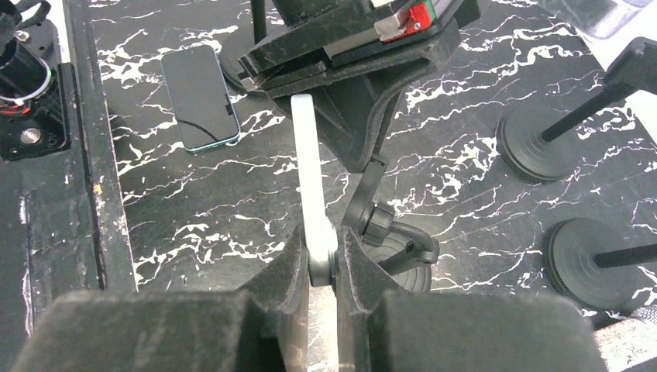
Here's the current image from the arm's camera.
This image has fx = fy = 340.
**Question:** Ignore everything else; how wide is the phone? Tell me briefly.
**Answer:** In reality, the phone is 7.1 cm wide.

